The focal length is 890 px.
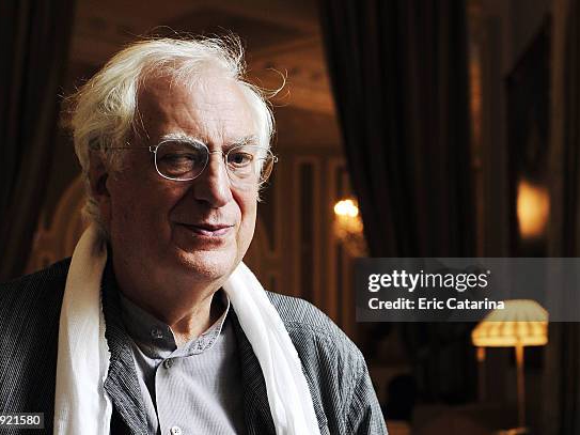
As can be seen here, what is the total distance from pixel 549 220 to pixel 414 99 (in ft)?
3.42

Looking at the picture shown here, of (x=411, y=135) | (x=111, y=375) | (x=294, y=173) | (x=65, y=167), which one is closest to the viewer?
(x=111, y=375)

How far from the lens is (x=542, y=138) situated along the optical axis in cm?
414

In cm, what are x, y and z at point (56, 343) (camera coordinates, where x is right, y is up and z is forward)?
(-33, -18, 124)

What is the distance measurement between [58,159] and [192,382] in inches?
221

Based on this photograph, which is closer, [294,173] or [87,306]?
[87,306]

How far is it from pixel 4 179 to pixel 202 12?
6.99ft

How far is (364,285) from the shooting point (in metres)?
3.08

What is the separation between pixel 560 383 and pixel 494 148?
6.88ft

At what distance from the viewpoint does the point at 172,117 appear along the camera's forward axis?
1.24 m

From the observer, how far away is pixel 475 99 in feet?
25.4

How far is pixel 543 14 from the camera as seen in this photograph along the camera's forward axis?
438 centimetres

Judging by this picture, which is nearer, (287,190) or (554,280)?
(554,280)

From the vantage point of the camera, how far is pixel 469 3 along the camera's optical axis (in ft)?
18.1

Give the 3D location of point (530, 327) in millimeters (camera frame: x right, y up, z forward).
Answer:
(1012, -463, 3748)

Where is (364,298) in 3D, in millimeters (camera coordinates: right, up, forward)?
(254, -275, 3022)

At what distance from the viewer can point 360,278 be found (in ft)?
9.98

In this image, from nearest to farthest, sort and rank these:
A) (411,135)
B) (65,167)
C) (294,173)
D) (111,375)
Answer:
1. (111,375)
2. (411,135)
3. (65,167)
4. (294,173)

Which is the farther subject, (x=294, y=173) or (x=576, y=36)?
(x=294, y=173)

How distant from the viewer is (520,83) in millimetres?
4663

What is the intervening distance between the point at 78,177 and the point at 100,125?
18.3 ft

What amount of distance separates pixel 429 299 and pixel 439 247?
0.92 metres

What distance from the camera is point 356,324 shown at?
1005cm
